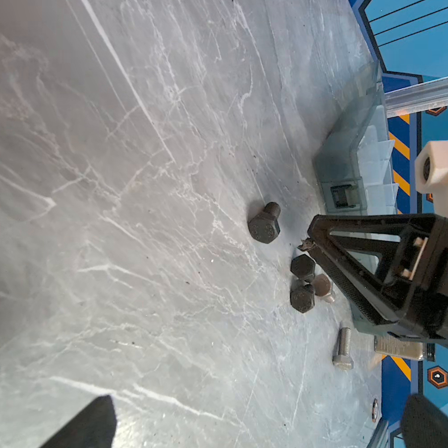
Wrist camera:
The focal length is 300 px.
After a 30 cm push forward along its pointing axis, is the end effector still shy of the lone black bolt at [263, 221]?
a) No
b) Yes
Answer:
a
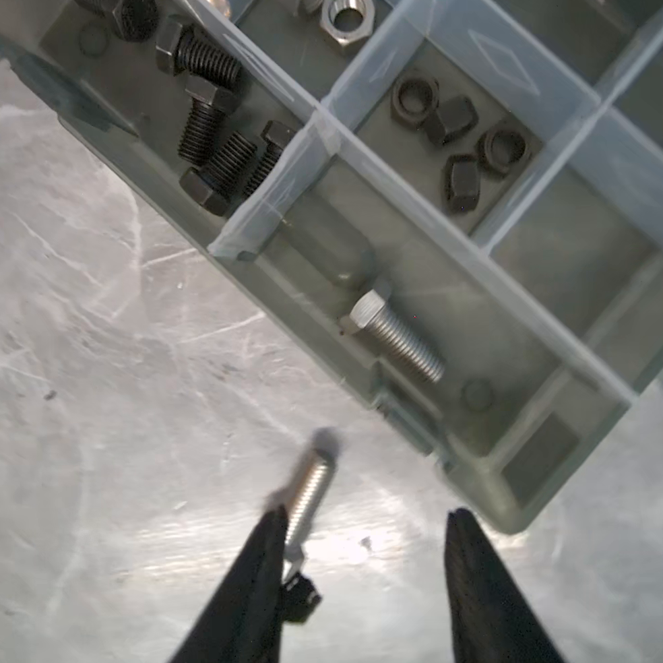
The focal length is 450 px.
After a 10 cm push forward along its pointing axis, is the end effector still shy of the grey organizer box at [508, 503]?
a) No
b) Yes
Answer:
a
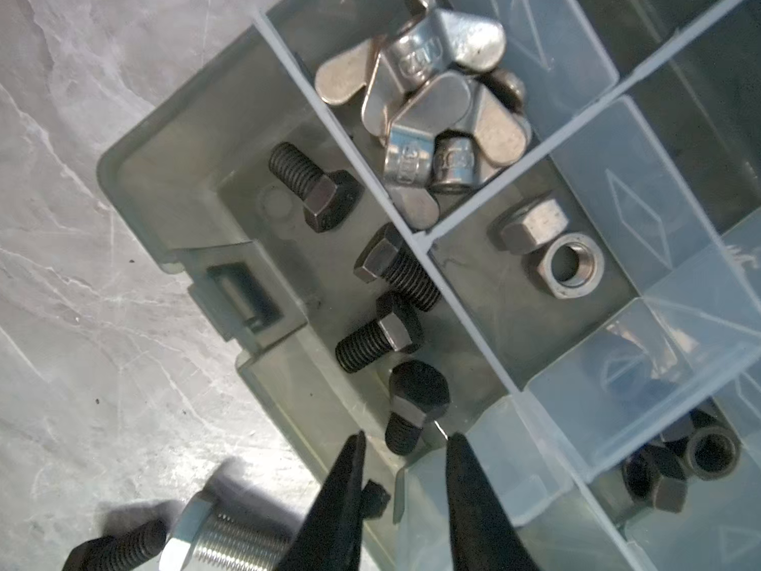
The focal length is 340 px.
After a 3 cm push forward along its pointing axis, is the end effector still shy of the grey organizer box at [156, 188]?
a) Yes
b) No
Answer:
a
